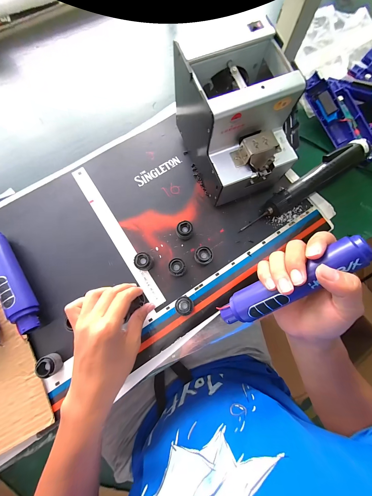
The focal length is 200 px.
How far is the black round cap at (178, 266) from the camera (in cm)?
32.8
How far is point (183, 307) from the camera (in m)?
0.309
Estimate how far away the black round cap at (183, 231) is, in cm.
34.1
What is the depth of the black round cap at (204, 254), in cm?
33.2
